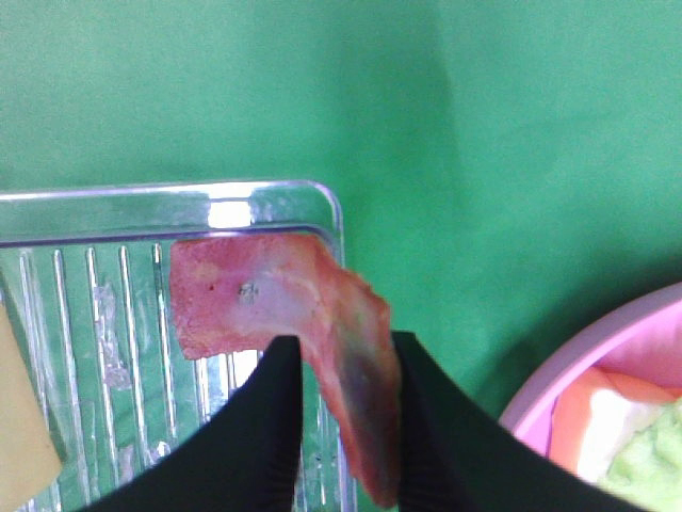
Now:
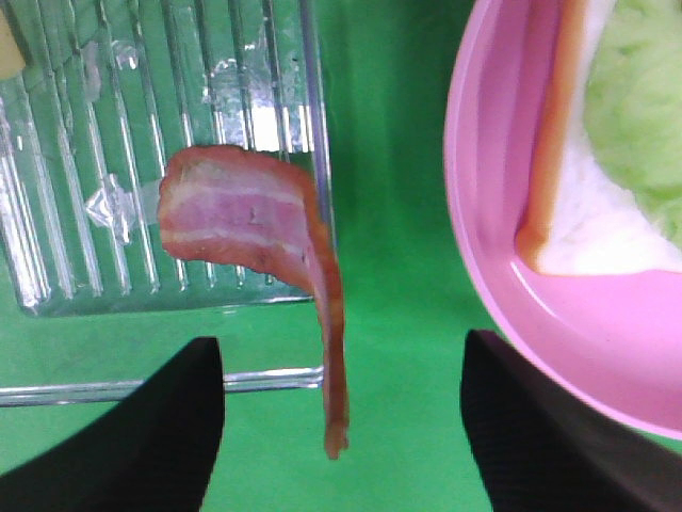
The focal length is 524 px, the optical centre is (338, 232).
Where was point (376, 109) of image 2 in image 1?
hidden
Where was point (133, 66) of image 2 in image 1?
hidden
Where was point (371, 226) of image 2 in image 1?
out of view
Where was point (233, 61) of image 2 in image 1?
hidden
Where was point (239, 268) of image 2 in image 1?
out of view
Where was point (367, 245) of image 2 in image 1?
out of view
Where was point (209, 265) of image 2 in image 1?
out of view
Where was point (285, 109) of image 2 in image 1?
[305, 499]
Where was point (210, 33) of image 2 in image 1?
hidden
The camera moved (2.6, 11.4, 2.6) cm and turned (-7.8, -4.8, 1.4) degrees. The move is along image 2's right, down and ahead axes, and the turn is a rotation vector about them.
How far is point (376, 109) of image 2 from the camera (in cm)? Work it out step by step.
In image 1: hidden, so can't triangulate
Estimated depth ≈ 18.3 cm
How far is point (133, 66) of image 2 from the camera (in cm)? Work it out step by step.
In image 1: hidden, so can't triangulate
Estimated depth ≈ 18.1 cm
